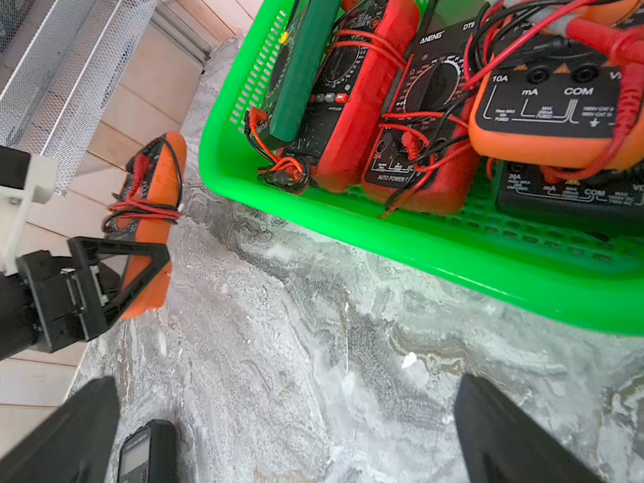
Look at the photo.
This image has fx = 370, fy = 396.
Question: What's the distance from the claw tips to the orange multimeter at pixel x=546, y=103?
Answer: 174mm

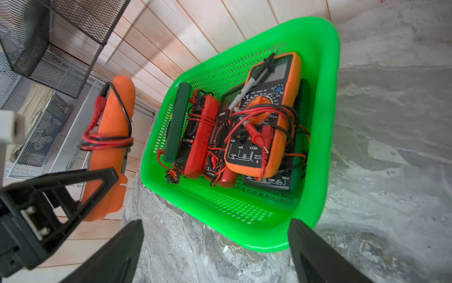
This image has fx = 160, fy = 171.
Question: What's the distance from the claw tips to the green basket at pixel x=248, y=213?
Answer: 115mm

